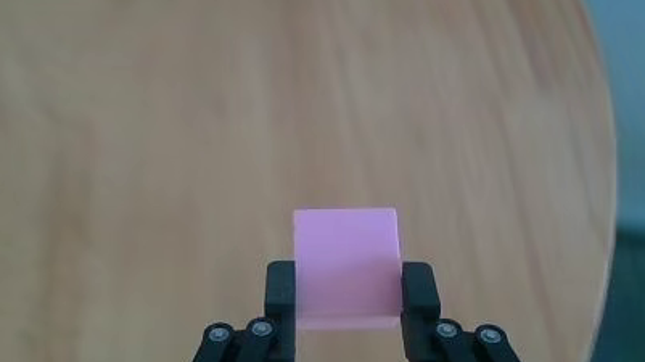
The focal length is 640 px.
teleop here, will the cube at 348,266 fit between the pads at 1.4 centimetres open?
No
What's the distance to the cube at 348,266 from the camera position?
Along the camera's viewing axis, the cube at 348,266 is 17.1 centimetres out.
